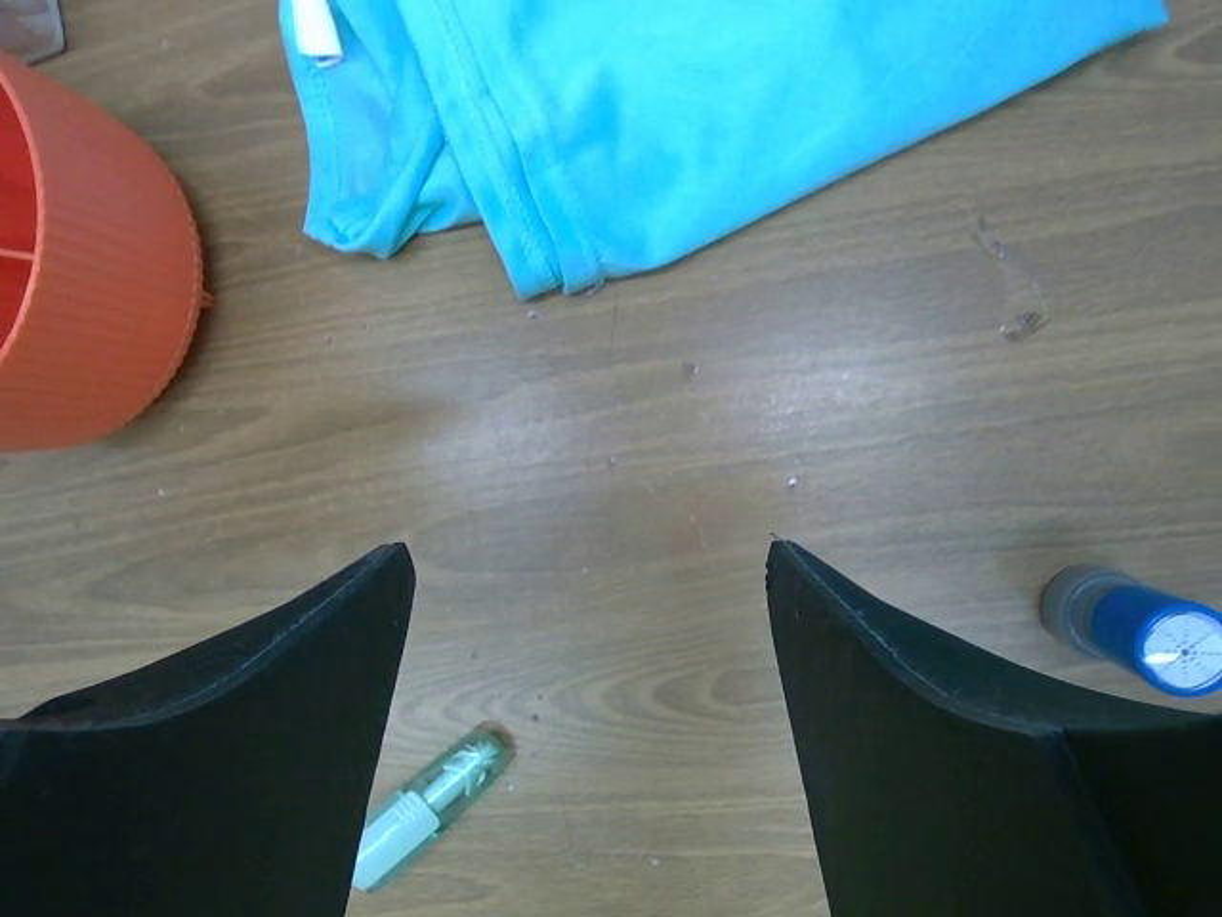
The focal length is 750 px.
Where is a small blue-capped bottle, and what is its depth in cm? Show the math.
Location: (1096, 610)
Endpoints: (1122, 663), (1151, 589)
Size in the image = √((1151 − 1122)² + (663 − 589)²) = 79 px
True size ≈ 2.5 cm
Distance from the camera = focal length × true size / size in the image = 750 × 2.5 / 79 = 23.7 cm
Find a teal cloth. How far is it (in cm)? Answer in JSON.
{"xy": [613, 134], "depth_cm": 28.3}
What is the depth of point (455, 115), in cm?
28.6
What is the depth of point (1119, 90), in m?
0.272
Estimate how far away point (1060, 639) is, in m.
0.270
